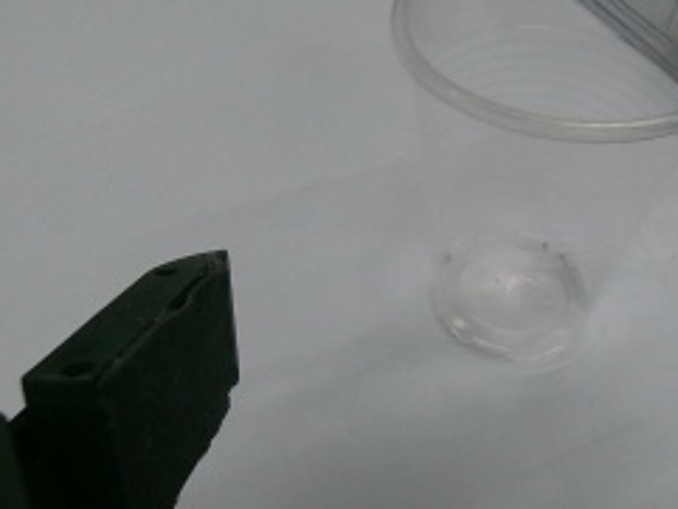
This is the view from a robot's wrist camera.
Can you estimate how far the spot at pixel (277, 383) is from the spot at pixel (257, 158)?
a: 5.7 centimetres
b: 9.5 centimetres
b
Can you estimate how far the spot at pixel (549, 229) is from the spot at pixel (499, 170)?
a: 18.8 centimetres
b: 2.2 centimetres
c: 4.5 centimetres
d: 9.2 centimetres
b
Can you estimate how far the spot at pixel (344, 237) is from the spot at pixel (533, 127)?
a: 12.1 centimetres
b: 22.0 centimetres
a
